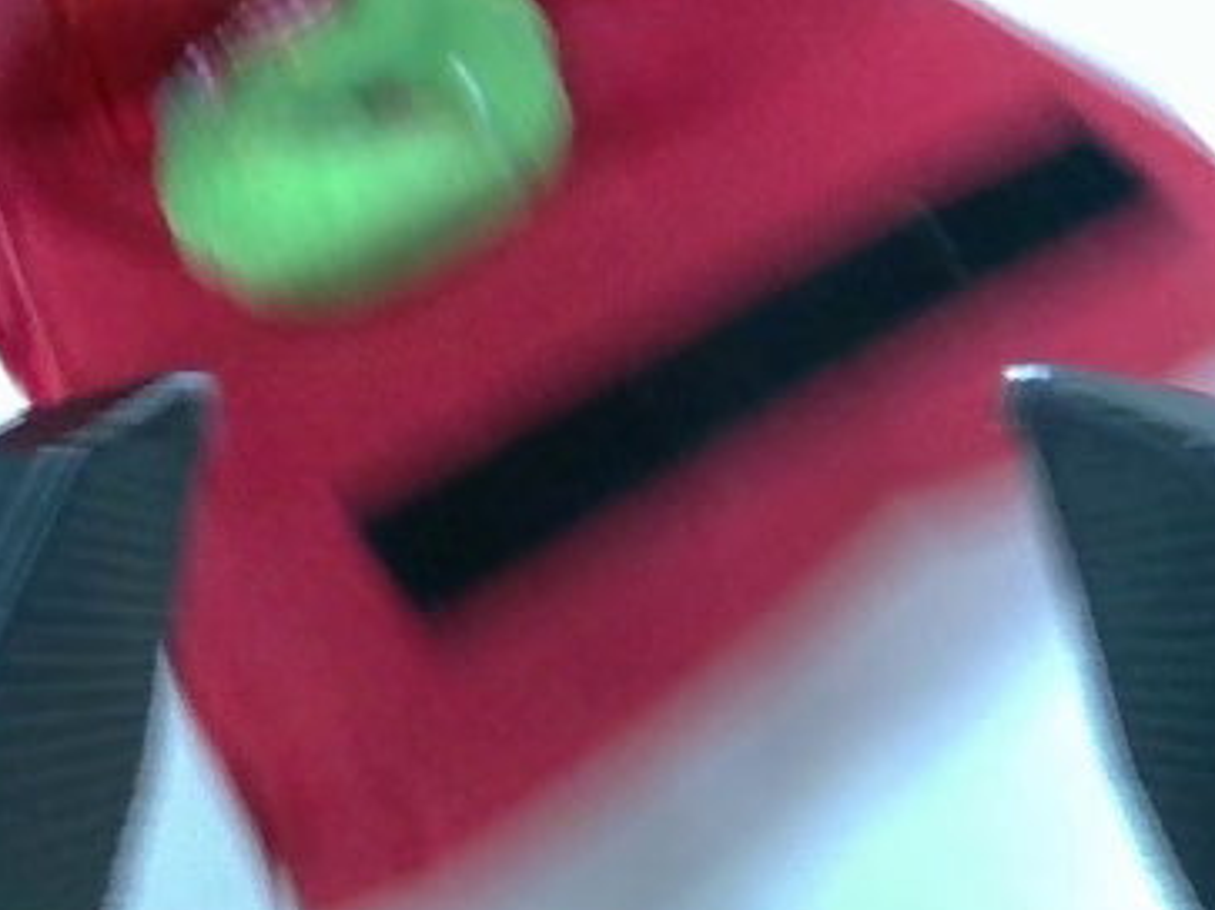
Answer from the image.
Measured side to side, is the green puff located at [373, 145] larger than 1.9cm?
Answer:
yes
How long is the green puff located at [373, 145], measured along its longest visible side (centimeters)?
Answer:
6.9cm
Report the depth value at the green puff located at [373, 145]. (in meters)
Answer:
0.197m
